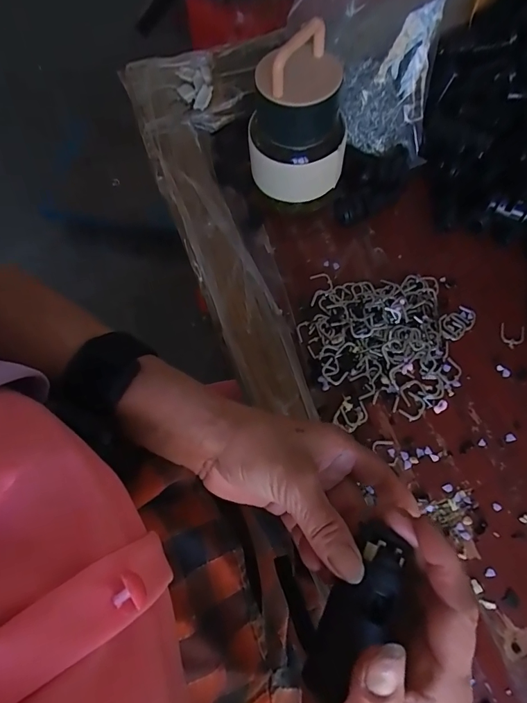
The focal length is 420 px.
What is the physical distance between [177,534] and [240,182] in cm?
31.0

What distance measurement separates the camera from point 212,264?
0.352m

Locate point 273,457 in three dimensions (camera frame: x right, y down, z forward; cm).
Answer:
(0.5, 5.2, 20.6)

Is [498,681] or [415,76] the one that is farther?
[415,76]

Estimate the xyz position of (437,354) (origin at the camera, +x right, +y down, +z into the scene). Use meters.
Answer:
(0.140, 0.002, 0.336)

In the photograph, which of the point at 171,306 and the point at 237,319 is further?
the point at 171,306

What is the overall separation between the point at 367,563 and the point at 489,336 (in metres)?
0.229

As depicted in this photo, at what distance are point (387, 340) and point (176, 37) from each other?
65.1 cm

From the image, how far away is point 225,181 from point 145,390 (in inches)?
9.87

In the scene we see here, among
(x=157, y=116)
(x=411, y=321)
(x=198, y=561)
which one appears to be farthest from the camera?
(x=157, y=116)

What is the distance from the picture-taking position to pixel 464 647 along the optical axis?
0.574 ft

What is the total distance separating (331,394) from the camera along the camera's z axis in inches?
12.99

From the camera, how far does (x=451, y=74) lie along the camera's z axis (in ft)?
1.245

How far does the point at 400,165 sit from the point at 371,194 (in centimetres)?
3.2

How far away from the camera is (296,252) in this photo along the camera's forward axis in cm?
37.7

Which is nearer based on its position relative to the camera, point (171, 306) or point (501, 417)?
point (501, 417)

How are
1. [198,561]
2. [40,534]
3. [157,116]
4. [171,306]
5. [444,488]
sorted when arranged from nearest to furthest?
1. [40,534]
2. [198,561]
3. [444,488]
4. [157,116]
5. [171,306]

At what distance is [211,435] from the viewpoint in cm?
21.9

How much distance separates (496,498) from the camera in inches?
12.02

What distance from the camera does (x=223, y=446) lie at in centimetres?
21.6

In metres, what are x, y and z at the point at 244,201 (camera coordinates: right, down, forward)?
(-0.018, -0.143, 0.399)

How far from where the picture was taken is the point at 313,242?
0.379m

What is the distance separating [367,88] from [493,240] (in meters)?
0.171
